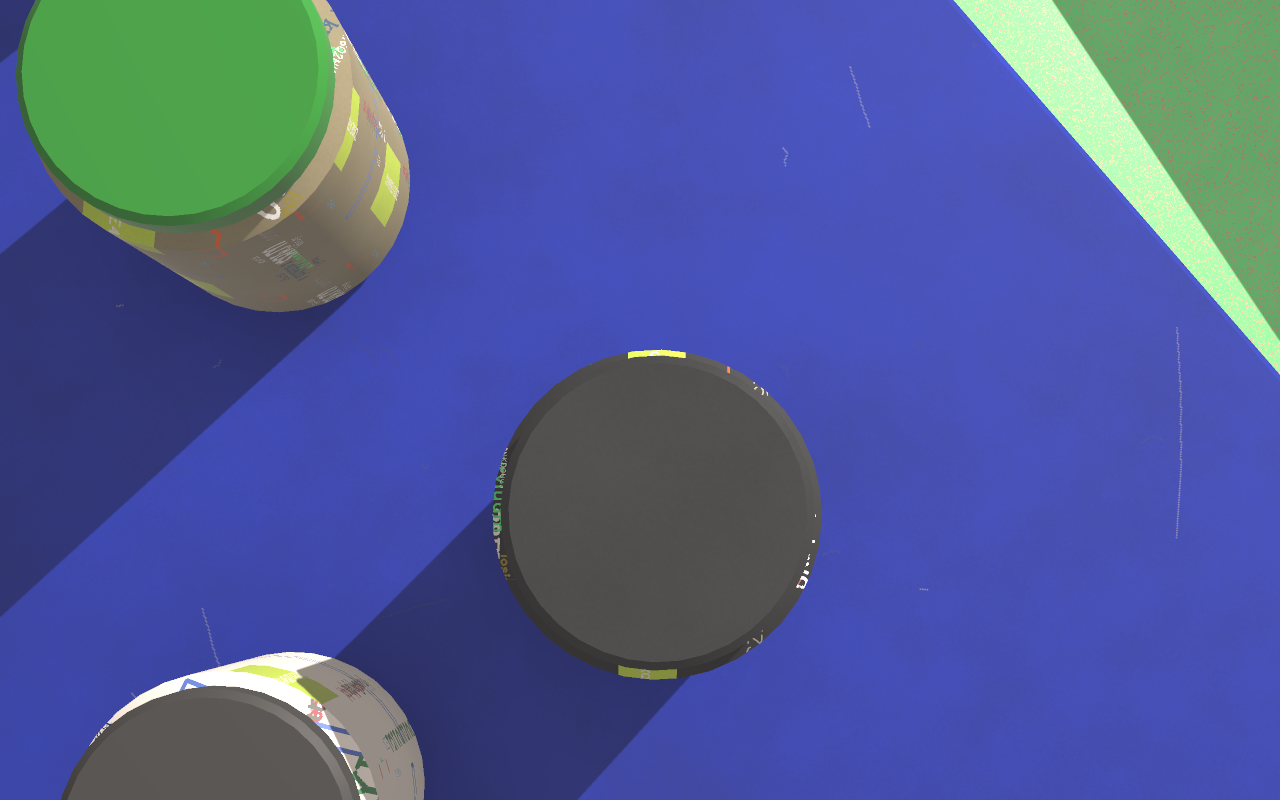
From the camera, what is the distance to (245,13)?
0.47m

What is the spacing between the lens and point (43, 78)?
18.67 inches

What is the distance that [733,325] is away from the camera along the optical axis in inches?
24.41

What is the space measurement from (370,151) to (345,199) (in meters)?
0.02

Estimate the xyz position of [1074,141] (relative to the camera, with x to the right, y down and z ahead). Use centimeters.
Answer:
(13.4, -8.0, 62.6)

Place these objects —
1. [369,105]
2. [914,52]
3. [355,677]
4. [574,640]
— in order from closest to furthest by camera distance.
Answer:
[574,640] → [369,105] → [355,677] → [914,52]

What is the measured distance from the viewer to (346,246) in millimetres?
563

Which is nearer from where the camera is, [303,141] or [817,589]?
[303,141]

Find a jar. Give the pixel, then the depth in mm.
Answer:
(219, 140), 473 mm

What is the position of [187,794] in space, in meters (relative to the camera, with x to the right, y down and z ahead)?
(-0.108, 0.094, 0.484)

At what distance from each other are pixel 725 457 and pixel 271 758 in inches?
5.17

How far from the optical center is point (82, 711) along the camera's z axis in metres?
0.61

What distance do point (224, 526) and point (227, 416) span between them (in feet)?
0.11

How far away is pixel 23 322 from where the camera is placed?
620mm

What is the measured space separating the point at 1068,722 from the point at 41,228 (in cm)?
34.8

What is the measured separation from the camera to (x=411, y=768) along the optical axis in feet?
1.89

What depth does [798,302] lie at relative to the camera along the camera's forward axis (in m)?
0.62

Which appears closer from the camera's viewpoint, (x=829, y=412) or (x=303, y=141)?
(x=303, y=141)
